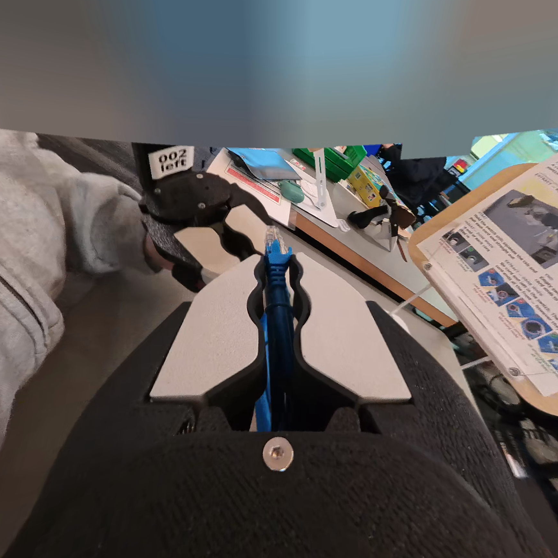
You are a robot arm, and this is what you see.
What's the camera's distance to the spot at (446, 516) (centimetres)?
4.3 cm
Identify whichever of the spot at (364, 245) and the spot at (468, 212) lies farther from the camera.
the spot at (364, 245)
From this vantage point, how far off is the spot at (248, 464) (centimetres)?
4.9 cm
